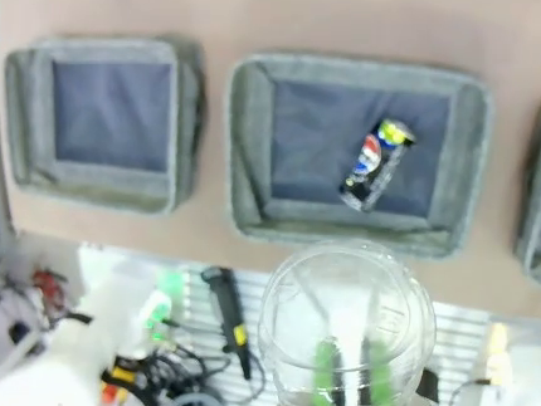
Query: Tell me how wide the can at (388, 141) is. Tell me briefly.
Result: Looks like 44 millimetres.
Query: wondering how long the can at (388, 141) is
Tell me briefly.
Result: Approximately 118 millimetres.
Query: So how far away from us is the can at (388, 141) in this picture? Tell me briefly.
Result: Maybe 508 millimetres.
